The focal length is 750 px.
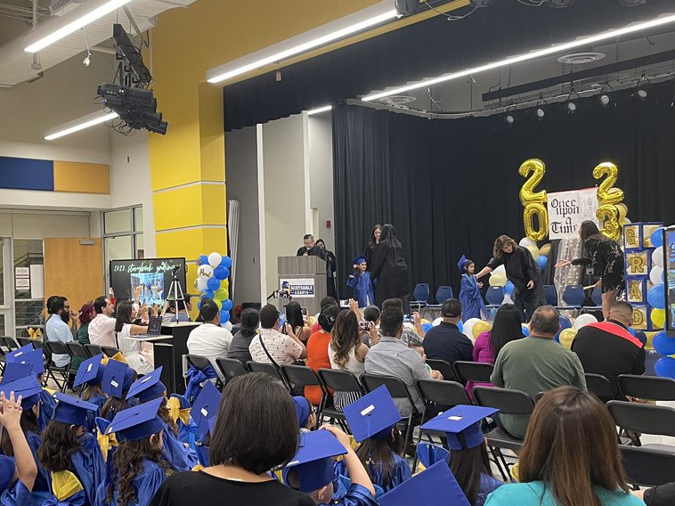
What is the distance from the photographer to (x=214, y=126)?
12534 millimetres

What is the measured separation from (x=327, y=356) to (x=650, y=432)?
2.72 metres

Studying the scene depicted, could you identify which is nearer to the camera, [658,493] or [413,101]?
[658,493]

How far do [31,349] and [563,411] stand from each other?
4.74 m

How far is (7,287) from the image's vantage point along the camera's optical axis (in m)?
14.2

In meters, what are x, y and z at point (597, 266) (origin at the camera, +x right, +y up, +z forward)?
(2.58, -0.15, 7.80)

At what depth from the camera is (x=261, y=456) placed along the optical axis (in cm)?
171

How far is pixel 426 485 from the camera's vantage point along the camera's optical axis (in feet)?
5.82

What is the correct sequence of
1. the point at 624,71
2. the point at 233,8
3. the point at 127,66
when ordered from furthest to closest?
the point at 624,71, the point at 233,8, the point at 127,66

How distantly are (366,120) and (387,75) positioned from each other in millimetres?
5300

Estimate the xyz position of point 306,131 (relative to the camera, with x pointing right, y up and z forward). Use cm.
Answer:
(-61, 234, 1460)

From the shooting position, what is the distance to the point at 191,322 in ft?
30.0

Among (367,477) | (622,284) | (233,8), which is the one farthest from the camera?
(233,8)

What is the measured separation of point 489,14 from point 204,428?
20.8 ft

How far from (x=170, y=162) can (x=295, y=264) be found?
284 cm

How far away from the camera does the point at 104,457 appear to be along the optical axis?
11.8 feet

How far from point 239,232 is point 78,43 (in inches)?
219

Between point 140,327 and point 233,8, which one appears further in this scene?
point 233,8

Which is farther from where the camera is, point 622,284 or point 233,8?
point 233,8

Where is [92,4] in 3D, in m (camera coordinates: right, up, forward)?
(-2.54, 2.57, 7.67)

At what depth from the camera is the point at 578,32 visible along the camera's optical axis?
823cm

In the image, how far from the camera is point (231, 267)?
13541 millimetres

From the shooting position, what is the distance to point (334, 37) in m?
8.70
